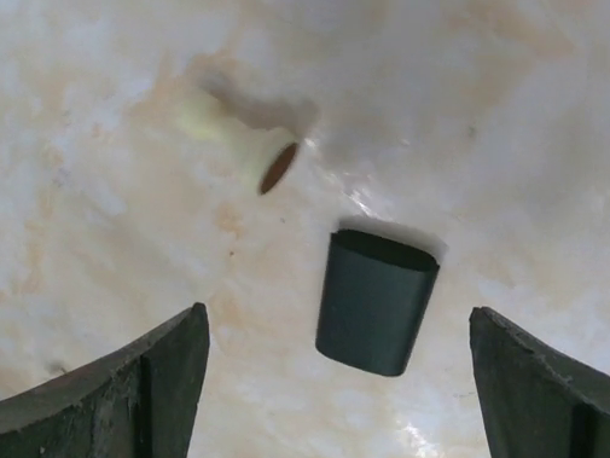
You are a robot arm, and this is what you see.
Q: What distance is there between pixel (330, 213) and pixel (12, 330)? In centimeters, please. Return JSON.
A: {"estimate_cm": 20.9}
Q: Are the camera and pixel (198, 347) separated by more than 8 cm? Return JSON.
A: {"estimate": true}
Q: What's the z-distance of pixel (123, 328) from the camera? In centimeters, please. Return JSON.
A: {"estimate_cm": 26.3}
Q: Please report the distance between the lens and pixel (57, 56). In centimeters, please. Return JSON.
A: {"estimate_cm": 19.5}
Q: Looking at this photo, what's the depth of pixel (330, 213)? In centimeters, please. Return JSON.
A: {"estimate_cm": 18.8}
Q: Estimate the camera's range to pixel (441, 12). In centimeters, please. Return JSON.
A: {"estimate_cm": 14.3}
